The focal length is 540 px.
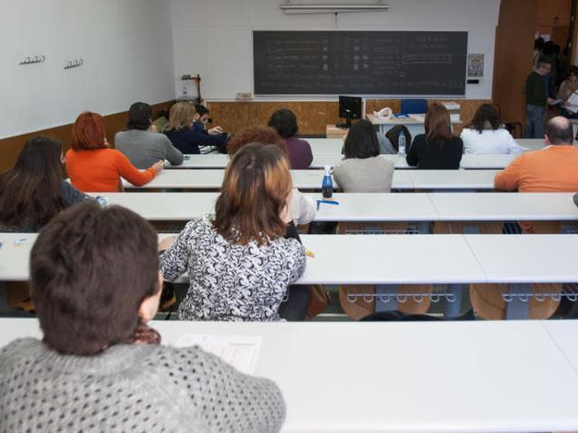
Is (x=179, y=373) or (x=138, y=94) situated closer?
(x=179, y=373)

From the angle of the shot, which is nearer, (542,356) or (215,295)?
(542,356)

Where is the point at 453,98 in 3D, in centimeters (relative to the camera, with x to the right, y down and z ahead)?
(293, -211, 952)

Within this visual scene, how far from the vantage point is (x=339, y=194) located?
3.50 metres

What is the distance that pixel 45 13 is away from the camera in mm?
5491

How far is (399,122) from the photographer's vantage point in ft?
24.8

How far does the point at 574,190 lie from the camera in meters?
3.55

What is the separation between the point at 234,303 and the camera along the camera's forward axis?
190cm

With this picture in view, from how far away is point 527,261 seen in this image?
2.21m

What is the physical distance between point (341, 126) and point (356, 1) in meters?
2.90

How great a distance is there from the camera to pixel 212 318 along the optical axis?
193 centimetres

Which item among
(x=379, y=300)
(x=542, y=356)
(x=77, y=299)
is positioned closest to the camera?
(x=77, y=299)

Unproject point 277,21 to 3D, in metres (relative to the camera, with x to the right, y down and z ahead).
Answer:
(-0.20, -3.36, 9.38)

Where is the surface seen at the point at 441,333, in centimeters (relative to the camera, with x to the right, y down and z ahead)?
(47, 36, 164)

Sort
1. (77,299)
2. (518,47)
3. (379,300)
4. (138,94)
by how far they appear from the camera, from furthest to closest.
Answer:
1. (518,47)
2. (138,94)
3. (379,300)
4. (77,299)

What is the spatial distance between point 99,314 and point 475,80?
9661 millimetres

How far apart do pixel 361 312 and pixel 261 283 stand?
943 millimetres

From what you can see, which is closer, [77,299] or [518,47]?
[77,299]

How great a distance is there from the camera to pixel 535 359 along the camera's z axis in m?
1.48

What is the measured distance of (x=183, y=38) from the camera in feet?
31.4

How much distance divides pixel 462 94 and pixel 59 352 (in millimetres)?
9538

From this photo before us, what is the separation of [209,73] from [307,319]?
25.3ft

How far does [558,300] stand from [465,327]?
102 centimetres
